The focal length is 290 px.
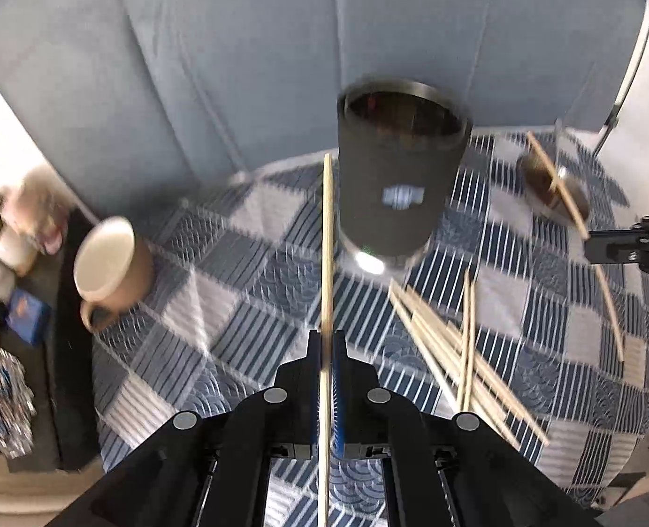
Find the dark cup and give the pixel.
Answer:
(395,187)

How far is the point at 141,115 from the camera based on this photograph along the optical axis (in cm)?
24.0

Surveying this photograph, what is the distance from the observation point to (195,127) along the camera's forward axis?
283 millimetres

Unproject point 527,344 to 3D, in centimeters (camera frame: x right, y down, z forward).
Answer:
(22.3, 8.8, 25.0)

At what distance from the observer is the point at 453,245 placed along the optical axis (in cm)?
31.4

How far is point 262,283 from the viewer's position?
0.986 feet

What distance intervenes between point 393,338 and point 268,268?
15.0 centimetres

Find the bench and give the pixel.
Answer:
(212, 337)

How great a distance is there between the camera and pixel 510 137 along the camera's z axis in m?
0.414

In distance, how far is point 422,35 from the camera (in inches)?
9.63

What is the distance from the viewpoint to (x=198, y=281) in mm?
305

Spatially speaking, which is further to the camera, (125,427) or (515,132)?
(515,132)

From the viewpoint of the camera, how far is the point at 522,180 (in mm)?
317

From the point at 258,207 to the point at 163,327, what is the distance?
0.187 m

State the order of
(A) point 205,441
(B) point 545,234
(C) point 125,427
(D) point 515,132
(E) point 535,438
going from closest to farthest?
(A) point 205,441 → (E) point 535,438 → (C) point 125,427 → (B) point 545,234 → (D) point 515,132

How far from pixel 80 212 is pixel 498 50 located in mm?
638

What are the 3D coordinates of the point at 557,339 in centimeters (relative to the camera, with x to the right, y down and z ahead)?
(27.5, 8.8, 24.9)

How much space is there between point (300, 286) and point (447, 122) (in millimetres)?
214

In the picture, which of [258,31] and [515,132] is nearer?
[258,31]
